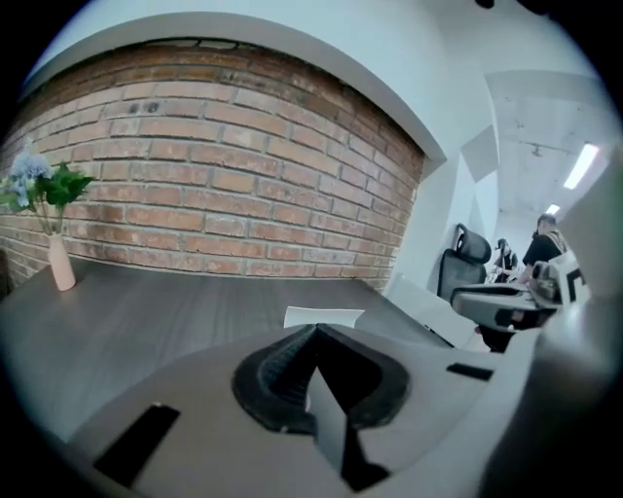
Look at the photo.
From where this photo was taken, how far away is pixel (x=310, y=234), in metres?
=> 0.472
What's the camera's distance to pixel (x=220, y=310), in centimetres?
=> 26.8
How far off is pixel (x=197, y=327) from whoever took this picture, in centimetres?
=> 20.8
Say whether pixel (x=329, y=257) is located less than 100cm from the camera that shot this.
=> Yes
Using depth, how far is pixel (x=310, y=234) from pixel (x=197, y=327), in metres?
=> 0.382
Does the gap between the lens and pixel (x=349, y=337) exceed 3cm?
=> Yes
